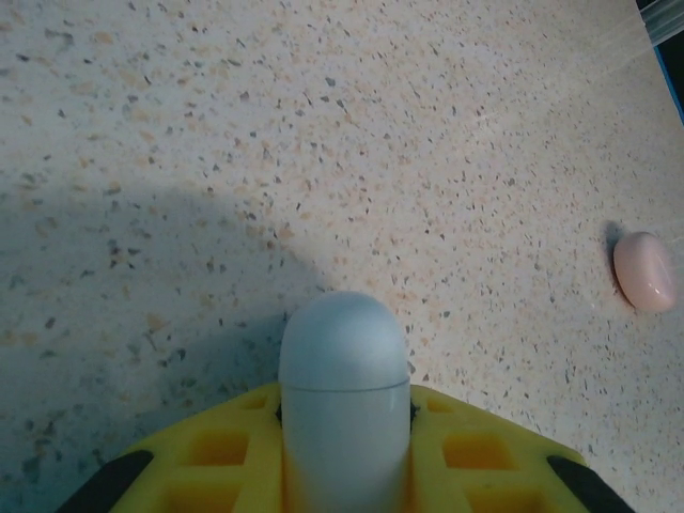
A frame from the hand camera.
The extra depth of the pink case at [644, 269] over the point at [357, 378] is 167 mm.
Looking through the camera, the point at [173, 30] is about 122 mm away.
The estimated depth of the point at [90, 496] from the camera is 57 mm.
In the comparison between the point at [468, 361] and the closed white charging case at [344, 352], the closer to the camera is the closed white charging case at [344, 352].
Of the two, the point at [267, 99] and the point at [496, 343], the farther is the point at [496, 343].
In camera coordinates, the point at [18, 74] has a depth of 95 mm.
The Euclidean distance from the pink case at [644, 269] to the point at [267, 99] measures 228 mm.
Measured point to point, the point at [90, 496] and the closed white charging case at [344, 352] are 41 mm apart.
